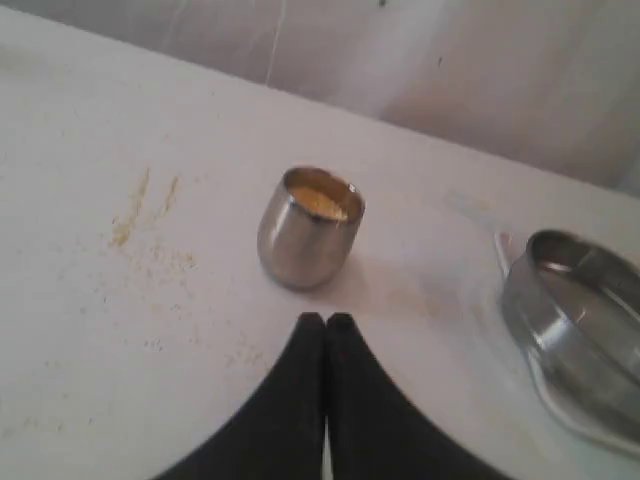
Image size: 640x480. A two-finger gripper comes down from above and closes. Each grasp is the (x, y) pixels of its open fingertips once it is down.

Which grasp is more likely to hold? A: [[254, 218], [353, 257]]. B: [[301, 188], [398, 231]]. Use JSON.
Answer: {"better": "A", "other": "slips"}

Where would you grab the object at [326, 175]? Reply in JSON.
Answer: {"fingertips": [[251, 216], [357, 260]]}

